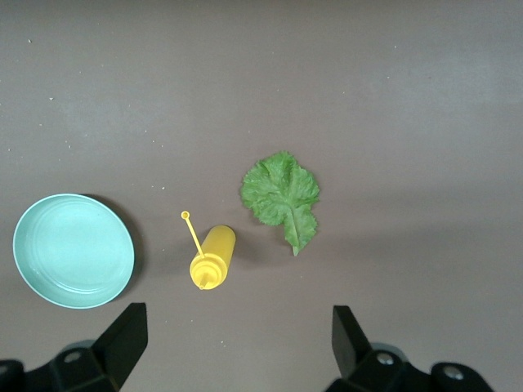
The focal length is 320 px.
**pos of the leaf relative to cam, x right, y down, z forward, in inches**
(1.1, -0.4, 20.3)

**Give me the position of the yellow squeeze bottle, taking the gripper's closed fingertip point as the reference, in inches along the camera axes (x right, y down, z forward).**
(-2.1, 0.8, 9.0)

